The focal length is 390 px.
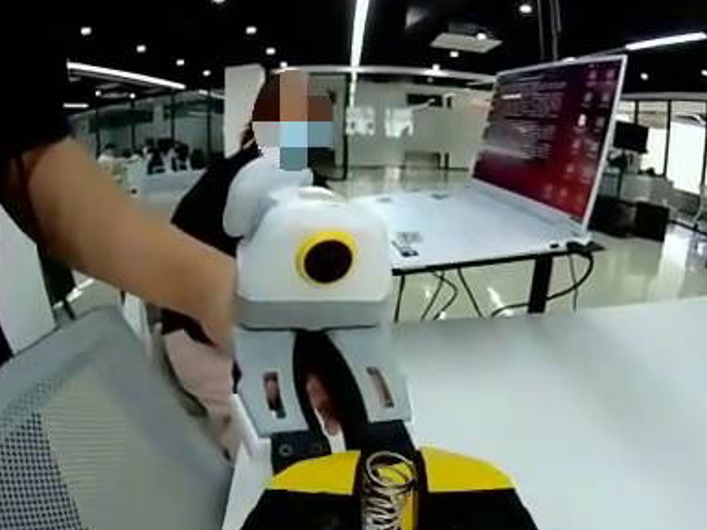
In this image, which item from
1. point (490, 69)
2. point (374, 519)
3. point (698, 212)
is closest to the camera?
point (374, 519)

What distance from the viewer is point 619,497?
0.225 meters

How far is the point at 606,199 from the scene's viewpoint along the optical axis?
4054 mm

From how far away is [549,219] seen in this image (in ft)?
1.548

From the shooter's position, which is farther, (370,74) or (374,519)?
(370,74)

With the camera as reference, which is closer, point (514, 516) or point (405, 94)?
point (514, 516)

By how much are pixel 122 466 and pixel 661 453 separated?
1.497 ft

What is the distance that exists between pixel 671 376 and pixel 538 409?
22.1 centimetres

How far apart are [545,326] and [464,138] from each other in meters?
5.223

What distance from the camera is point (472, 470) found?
0.289ft

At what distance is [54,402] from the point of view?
0.562 ft

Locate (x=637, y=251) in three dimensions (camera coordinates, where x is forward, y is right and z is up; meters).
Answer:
(3.681, 3.295, 0.204)

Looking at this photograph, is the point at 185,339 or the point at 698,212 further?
the point at 698,212

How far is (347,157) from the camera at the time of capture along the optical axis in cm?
554.7

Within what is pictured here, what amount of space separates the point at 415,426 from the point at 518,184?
403 millimetres

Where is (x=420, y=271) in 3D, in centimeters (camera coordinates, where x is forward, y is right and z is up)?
(40.2, 7.0, -0.6)

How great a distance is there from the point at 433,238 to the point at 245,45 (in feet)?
18.505

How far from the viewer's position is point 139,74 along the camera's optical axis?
4.765m

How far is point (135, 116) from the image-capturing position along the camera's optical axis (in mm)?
5021

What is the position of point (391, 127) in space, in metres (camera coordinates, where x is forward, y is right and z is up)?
(5.373, 0.524, 1.980)

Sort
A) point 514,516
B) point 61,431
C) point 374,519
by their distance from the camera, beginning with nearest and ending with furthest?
point 514,516 < point 374,519 < point 61,431

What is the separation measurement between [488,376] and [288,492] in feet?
1.270

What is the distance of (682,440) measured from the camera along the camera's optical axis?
26.3cm
